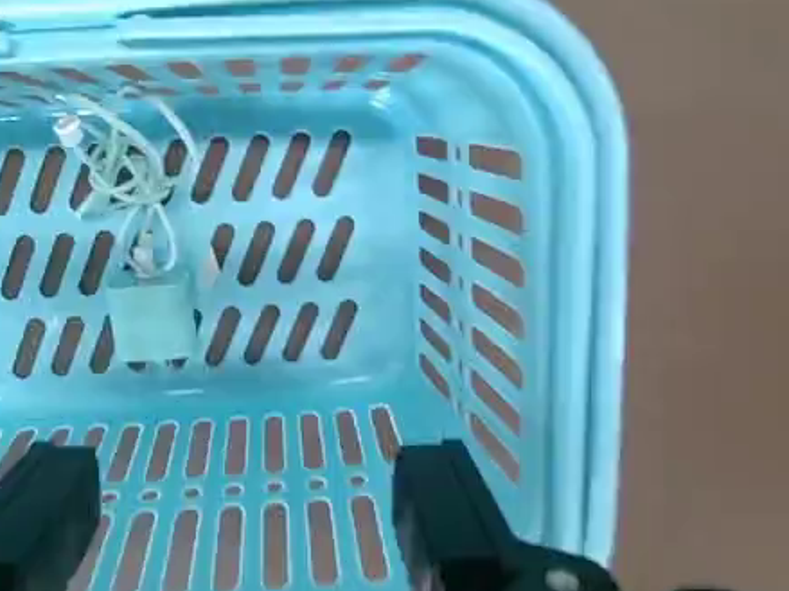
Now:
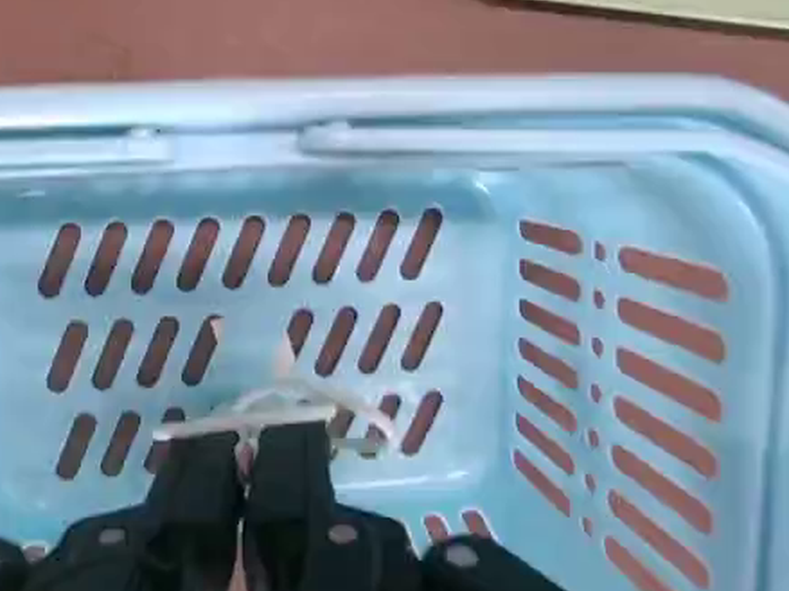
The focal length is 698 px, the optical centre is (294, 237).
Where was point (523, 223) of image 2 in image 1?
[418, 140]
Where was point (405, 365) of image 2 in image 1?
[321, 276]
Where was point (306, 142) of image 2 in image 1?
[119, 34]
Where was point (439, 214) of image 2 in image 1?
[347, 136]
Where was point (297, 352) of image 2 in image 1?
[221, 264]
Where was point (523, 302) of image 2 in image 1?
[421, 214]
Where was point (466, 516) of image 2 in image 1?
[374, 412]
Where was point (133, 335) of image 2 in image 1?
[74, 247]
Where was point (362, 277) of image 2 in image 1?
[277, 194]
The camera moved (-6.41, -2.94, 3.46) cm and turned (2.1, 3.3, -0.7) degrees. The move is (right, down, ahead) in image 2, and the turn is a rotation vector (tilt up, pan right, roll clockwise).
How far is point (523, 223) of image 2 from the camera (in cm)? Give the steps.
Same point in image 1: (418, 140)
Lens distortion: small
With the camera's turn undone = (418, 140) rotated by (-2.1, -3.3, 0.7) degrees = (377, 168)
Shift in x = 377 - 523 = -146 px
Pixels from centre = 377 - 294 = 83 px
Depth = (focal length * move right - pixels from centre * move ahead) / shift = (698 * (-6.41) - 83 * 3.46) / (-146) = (-4474.18 - 287.18) / (-146) = -4761.36 / (-146) = 32.6 cm
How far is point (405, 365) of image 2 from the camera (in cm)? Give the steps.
Same point in image 1: (321, 276)
Lens distortion: small
With the camera's turn undone = (321, 276) rotated by (-2.1, -3.3, 0.7) degrees = (280, 302)
Shift in x = 280 - 405 = -125 px
Pixels from centre = 280 - 294 = -14 px
Depth = (focal length * move right - pixels from centre * move ahead) / shift = (698 * (-6.41) - (-14) * 3.46) / (-125) = (-4474.18 - (-48.44)) / (-125) = -4425.74 / (-125) = 35.4 cm
